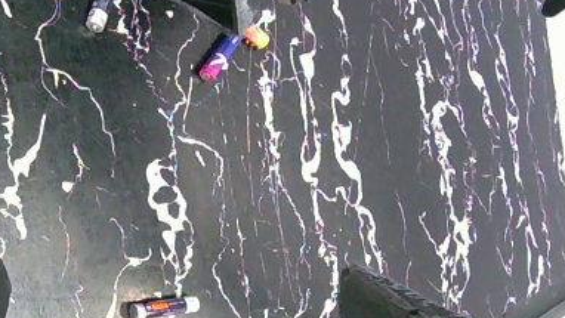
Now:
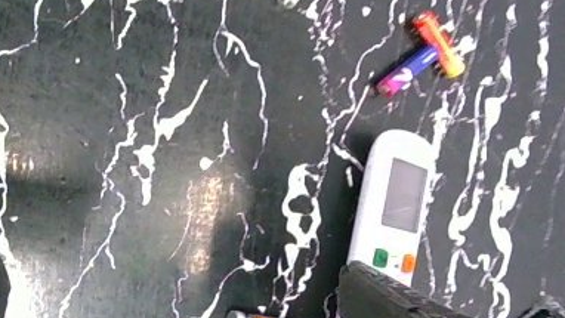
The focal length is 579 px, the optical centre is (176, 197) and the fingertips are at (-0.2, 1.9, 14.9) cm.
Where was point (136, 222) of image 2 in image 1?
[21, 256]
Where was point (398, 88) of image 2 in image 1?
[219, 70]
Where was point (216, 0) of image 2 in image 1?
[32, 43]
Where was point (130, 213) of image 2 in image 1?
[13, 250]
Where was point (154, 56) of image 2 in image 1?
out of view
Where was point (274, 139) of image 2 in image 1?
[122, 147]
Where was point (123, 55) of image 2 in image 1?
out of view
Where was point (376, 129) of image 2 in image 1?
[211, 110]
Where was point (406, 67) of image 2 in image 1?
[219, 51]
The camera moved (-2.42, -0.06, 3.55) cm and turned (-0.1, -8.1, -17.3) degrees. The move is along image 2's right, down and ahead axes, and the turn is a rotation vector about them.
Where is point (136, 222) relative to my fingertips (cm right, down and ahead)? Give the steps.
Same point in image 1: (21, 256)
Lens distortion: small
With the camera's turn undone = (21, 256) rotated by (0.1, 8.1, 17.3) degrees = (95, 218)
Parallax in x = 95 - 136 = -41 px
Pixels from centre = 95 - 176 = -81 px
Depth = (focal length × move right - pixels from centre × move ahead) / parallax = (579 × (-2.42) - (-81) × 3.55) / (-41) = (-1401.18 - (-287.55)) / (-41) = -1113.63 / (-41) = 27.2 cm
Right of the camera = (x - centre x) × depth / focal length = (136 - 176) × 27.2 / 579 = -1.9 cm
Down from the camera = (y - centre y) × depth / focal length = (222 - 197) × 27.2 / 579 = 1.2 cm
From the fingertips = (right, down, depth) - fingertips = (-1.9, 1.2, 27.2) - (-0.2, 1.9, 14.9) = (-1.7, -0.7, 12.3) cm
Between the fingers? no
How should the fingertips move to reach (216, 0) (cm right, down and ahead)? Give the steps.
Same point in image 1: (32, 43)
Lens distortion: small
With the camera's turn undone = (32, 43) rotated by (0.1, 8.1, 17.3) degrees = (166, 22)
Parallax in x = 166 - 216 = -50 px
Pixels from centre = 166 - 176 = -10 px
Depth = (focal length × move right - pixels from centre × move ahead) / parallax = (579 × (-2.42) - (-10) × 3.55) / (-50) = (-1401.18 - (-35.5)) / (-50) = -1365.68 / (-50) = 27.3 cm
Right of the camera = (x - centre x) × depth / focal length = (216 - 176) × 27.3 / 579 = 1.9 cm
Down from the camera = (y - centre y) × depth / focal length = (0 - 197) × 27.3 / 579 = -9.3 cm
From the fingertips = (right, down, depth) - fingertips = (1.9, -9.3, 27.3) - (-0.2, 1.9, 14.9) = (2.1, -11.2, 12.4) cm
Between the fingers? no
